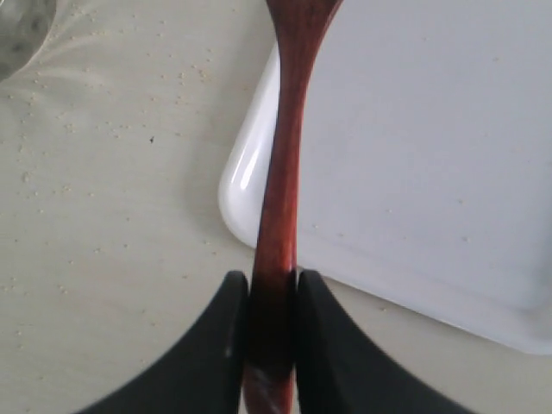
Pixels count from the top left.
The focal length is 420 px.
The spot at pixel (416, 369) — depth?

0.215 meters

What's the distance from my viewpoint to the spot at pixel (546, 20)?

0.245 meters

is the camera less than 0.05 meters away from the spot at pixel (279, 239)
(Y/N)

N

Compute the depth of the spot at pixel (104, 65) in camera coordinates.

0.280 meters

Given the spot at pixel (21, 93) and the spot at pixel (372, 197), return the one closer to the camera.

The spot at pixel (372, 197)

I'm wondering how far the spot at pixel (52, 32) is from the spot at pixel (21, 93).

0.045 meters

